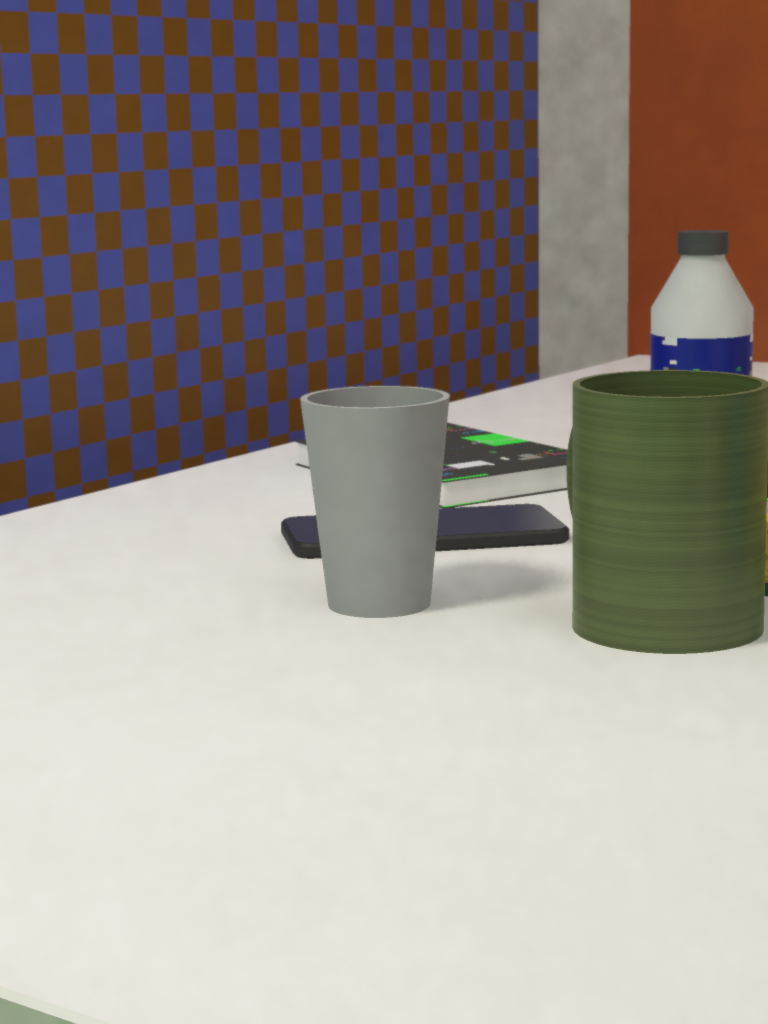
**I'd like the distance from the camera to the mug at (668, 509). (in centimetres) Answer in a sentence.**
The mug at (668, 509) sits about 78.0 centimeters away.

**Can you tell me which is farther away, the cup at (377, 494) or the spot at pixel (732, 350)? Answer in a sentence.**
I think the spot at pixel (732, 350).

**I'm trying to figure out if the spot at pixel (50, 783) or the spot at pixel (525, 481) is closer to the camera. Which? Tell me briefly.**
Closer: the spot at pixel (50, 783)

